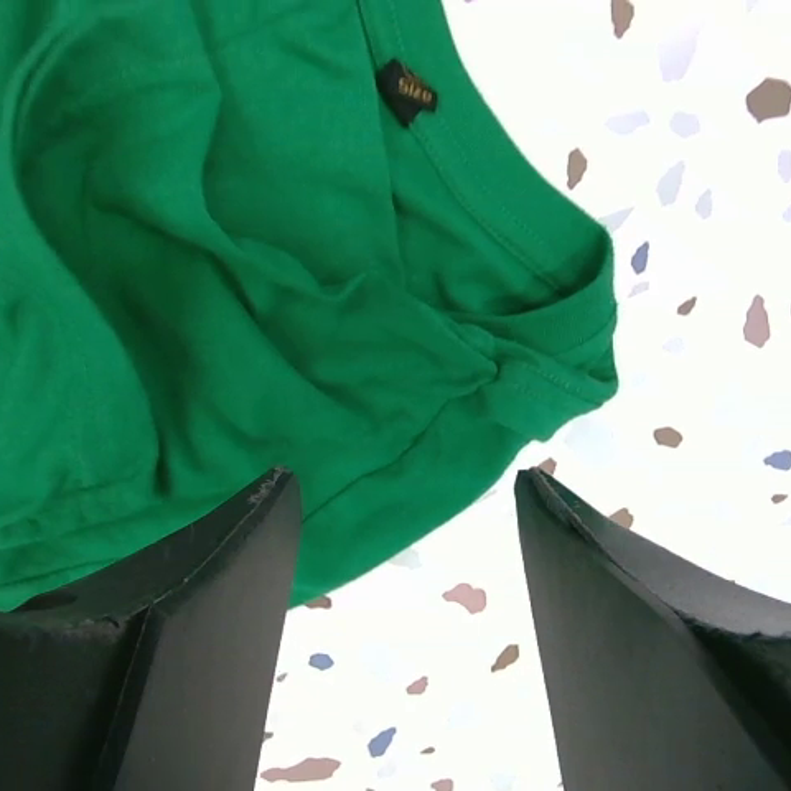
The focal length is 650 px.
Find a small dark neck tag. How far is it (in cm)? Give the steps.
Position in the image: (407, 94)
Endpoints: (385, 64), (420, 110)
Apparent size = sqrt((420 - 385)^2 + (110 - 64)^2) = 58 px
Actual size ≈ 1.6 cm
Distance = focal length * actual size / apparent size = 650 * 1.6 / 58 = 17.9 cm
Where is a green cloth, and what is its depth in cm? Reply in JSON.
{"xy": [177, 267], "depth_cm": 18.9}
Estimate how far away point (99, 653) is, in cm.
5.7
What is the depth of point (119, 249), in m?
0.187
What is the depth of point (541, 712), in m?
0.282
